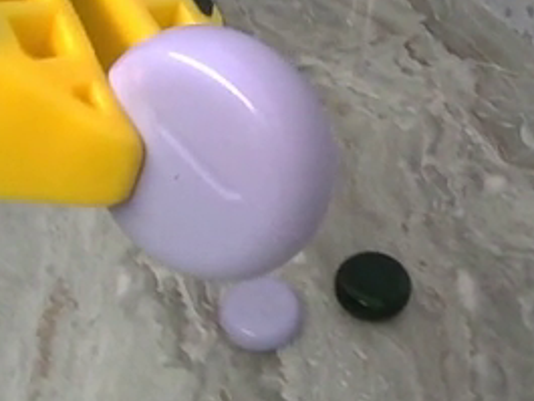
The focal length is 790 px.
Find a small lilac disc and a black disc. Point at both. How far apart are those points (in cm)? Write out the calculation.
Small lilac disc: pixel (262, 315), depth: about 47.3 cm
Black disc: pixel (373, 287), depth: about 49.5 cm
Gap in the image plane: about 6.9 cm
Depth gap = 49.5 - 47.3 = 2.2 cm
Distance = sqrt(gap in the image plane^2 + depth gap^2) = sqrt(6.9^2 + 2.2^2) = 7.2 cm
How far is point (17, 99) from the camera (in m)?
0.132
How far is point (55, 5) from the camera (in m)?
0.148
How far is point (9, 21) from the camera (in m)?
0.138
